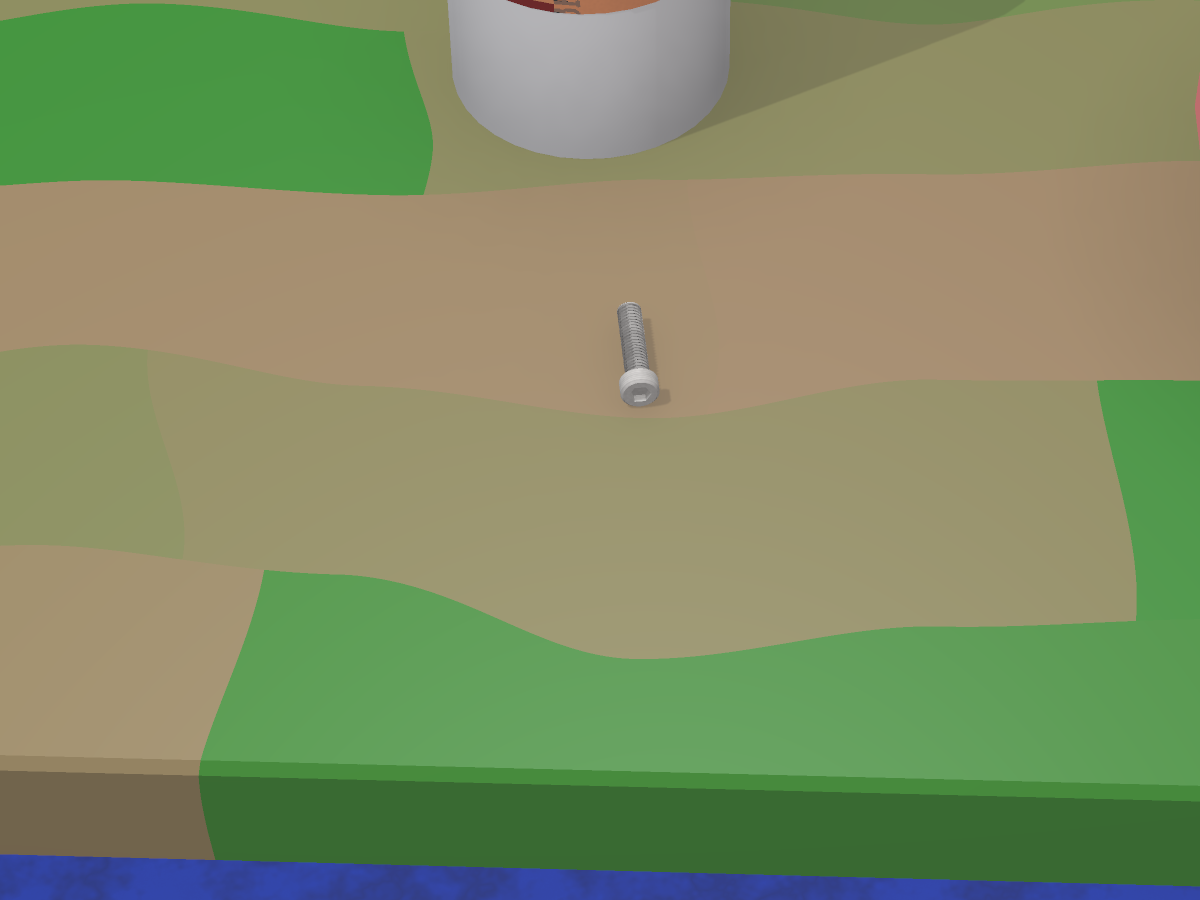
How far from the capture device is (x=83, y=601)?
0.67 metres

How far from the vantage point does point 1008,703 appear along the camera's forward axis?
25.54 inches

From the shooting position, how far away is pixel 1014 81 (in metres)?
0.76

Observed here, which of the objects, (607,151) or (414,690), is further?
(607,151)

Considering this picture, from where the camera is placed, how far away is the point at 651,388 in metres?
0.70

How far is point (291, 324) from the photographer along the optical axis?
2.353ft

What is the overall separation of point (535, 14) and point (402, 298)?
64 millimetres

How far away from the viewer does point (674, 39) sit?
2.400 feet

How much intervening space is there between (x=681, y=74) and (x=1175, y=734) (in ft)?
0.60

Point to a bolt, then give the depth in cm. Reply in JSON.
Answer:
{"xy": [635, 358], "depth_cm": 70.1}

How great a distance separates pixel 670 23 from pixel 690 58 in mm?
14

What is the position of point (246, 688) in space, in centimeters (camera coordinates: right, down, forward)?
(-6.5, 4.4, 65.4)

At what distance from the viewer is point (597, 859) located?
65.7cm

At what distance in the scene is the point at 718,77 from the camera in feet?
2.48

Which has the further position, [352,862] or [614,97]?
[614,97]

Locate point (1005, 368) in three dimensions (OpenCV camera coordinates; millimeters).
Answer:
(80, -16, 705)
